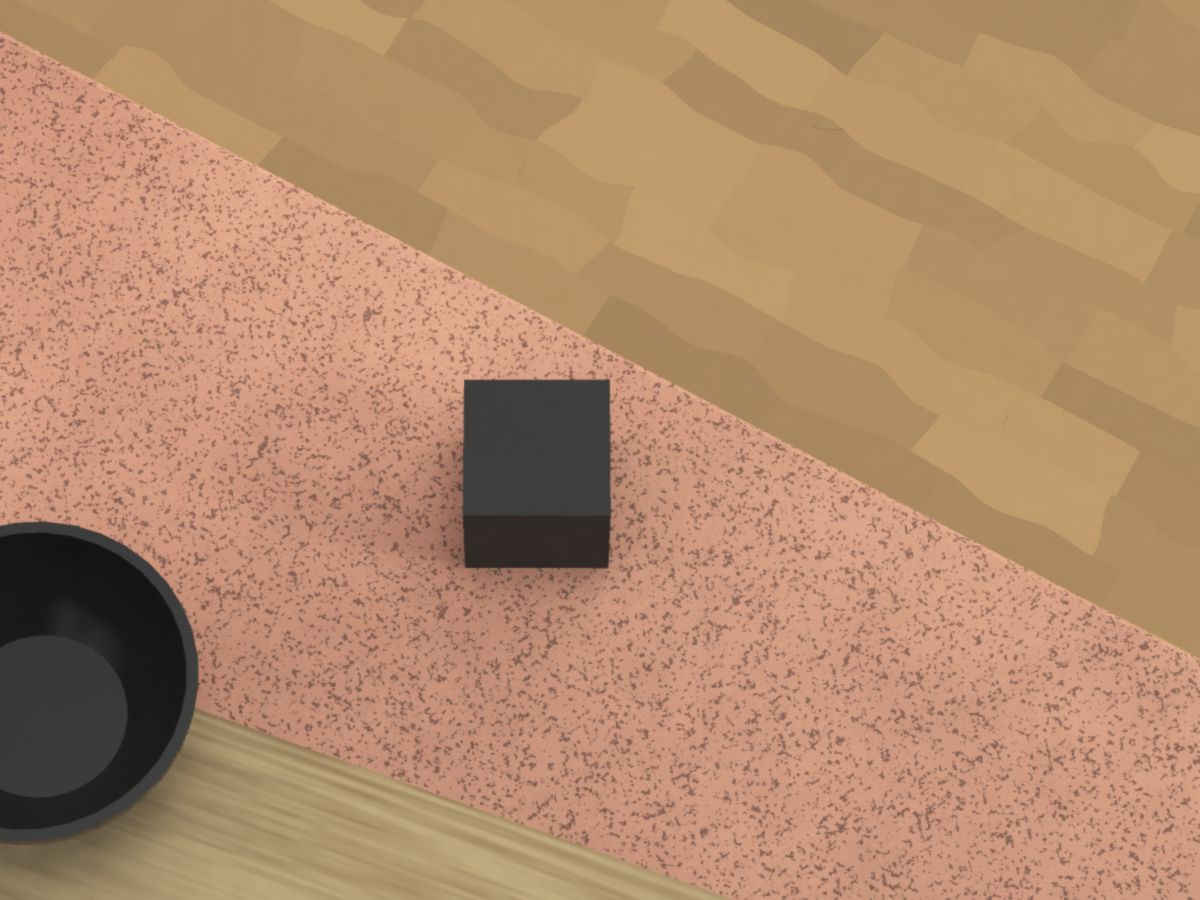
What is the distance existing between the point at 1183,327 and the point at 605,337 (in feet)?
0.942

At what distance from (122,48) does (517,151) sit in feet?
0.686

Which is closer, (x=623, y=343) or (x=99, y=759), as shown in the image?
(x=99, y=759)

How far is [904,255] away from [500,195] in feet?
0.671

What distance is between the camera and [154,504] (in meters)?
1.091

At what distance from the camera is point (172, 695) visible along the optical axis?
105.2 cm

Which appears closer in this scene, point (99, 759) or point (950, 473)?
point (99, 759)

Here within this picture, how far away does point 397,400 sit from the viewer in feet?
3.620

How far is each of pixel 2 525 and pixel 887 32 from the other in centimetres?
113.5

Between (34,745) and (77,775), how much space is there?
0.014m

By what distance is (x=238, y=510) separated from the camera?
1091 mm

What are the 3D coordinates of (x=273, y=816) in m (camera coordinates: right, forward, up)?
(-0.083, 1.058, -0.093)

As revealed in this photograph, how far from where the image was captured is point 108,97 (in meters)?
1.136

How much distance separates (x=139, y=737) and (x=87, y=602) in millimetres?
38

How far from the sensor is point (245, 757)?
1.064 m

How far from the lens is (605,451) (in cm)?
105.8

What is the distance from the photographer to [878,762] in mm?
1067

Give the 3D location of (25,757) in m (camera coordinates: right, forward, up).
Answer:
(-0.147, 1.059, -0.078)

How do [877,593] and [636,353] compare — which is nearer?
[877,593]

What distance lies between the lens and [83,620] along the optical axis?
3.511 ft

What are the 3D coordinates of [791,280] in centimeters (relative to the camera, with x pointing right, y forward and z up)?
(9.5, 206.8, 8.4)
